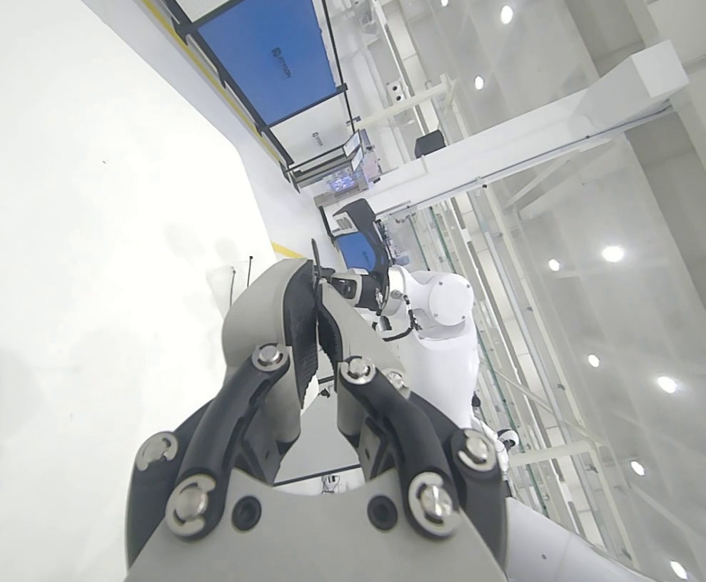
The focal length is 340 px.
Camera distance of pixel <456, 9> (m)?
3.924 m

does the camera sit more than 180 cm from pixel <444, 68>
Yes

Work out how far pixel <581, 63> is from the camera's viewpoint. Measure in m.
2.884 m

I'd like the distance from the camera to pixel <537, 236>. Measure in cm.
427.7 cm

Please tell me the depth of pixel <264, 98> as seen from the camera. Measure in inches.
100.1 in

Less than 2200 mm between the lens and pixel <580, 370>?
No

